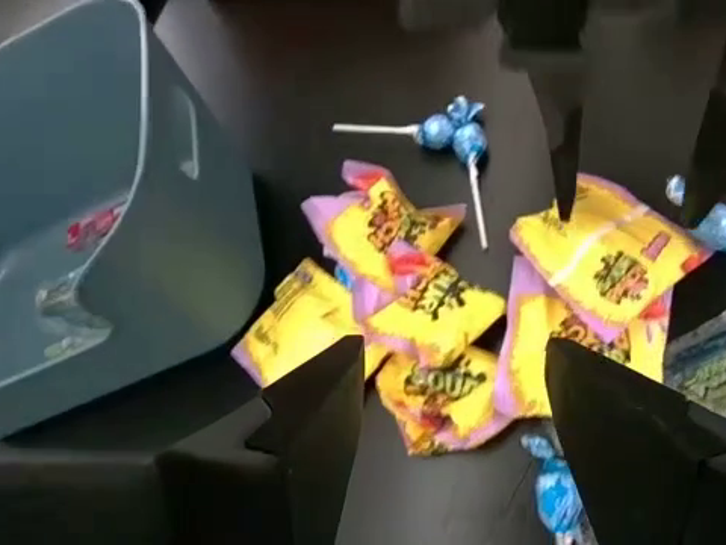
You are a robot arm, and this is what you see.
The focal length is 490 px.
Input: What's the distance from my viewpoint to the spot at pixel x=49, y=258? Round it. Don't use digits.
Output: Forty centimetres.
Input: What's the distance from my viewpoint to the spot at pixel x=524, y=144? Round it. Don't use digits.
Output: Twenty-eight centimetres.
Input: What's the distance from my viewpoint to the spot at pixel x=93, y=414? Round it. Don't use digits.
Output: Thirty-three centimetres.
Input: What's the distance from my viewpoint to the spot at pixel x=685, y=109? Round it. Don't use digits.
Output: Twenty-five centimetres.
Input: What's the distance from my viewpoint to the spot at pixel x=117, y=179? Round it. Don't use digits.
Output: Thirty-eight centimetres.
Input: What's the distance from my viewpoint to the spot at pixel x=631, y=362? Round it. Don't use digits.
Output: Twenty centimetres.
